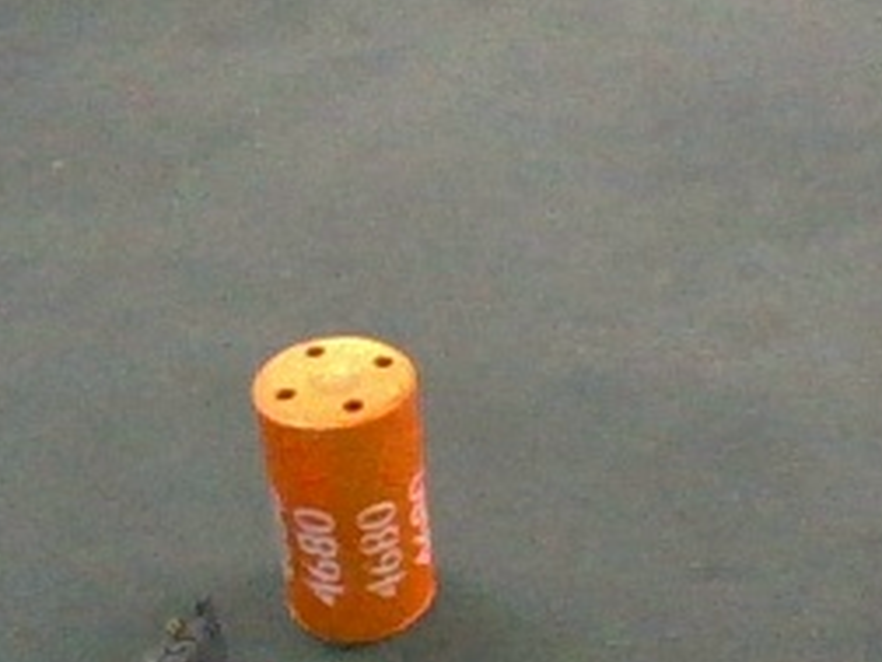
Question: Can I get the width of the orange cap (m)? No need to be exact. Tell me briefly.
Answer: Close to 0.04 meters.

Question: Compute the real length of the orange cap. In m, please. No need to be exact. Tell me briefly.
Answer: close to 0.09 meters

